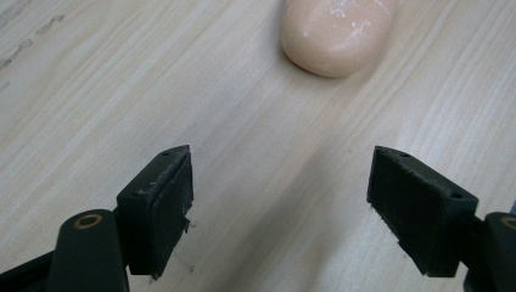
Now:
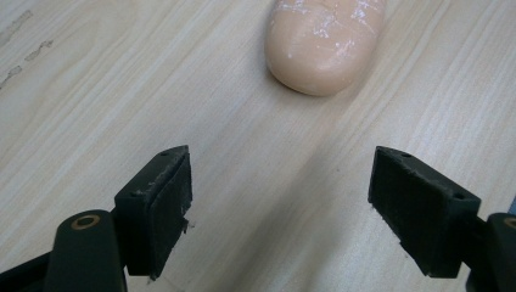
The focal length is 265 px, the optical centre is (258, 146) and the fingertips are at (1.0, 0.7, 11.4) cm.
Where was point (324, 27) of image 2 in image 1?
[341, 7]
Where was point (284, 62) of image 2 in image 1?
[299, 41]
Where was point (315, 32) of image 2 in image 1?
[332, 11]
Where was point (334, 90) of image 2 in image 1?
[348, 71]
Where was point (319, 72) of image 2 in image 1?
[334, 51]
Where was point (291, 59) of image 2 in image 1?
[307, 37]
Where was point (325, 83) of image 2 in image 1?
[340, 63]
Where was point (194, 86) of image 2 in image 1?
[206, 65]
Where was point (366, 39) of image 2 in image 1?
[382, 20]
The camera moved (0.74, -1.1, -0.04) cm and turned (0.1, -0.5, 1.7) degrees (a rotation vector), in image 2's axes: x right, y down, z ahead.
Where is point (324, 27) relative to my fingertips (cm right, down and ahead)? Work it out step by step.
Match in image 1: (341, 7)
Lens distortion: small
With the camera's turn undone = (341, 7) rotated by (-0.1, 0.5, -1.7) degrees = (339, 5)
Shift in y = 5 - 27 = -22 px
Pixels from centre = 5 - 146 = -141 px
Depth = (focal length * move down - pixels from centre * move ahead) / shift = (265 * (-1.1) - (-141) * (-0.04)) / (-22) = (-291.5 - 5.64) / (-22) = -297.14 / (-22) = 13.5 cm
Right of the camera = (x - centre x) * depth / focal length = (324 - 258) * 13.5 / 265 = 3.4 cm
Down from the camera = (y - centre y) * depth / focal length = (27 - 146) * 13.5 / 265 = -6.1 cm
Offset = (right, down, depth) - fingertips = (3.4, -6.1, 13.5) - (1.0, 0.7, 11.4) = (2.4, -6.8, 2.1) cm
Would closing now pinch that exact spot? no
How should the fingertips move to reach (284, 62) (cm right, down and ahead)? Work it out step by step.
Match in image 1: (299, 41)
Lens distortion: small
With the camera's turn undone = (299, 41) rotated by (-0.1, 0.5, -1.7) degrees = (298, 40)
Shift in y = 40 - 62 = -22 px
Pixels from centre = 40 - 146 = -106 px
Depth = (focal length * move down - pixels from centre * move ahead) / shift = (265 * (-1.1) - (-106) * (-0.04)) / (-22) = (-291.5 - 4.24) / (-22) = -295.74 / (-22) = 13.4 cm
Right of the camera = (x - centre x) * depth / focal length = (284 - 258) * 13.4 / 265 = 1.3 cm
Down from the camera = (y - centre y) * depth / focal length = (62 - 146) * 13.4 / 265 = -4.2 cm
Offset = (right, down, depth) - fingertips = (1.3, -4.2, 13.4) - (1.0, 0.7, 11.4) = (0.3, -4.9, 2.0) cm
Would closing now pinch that exact spot? no
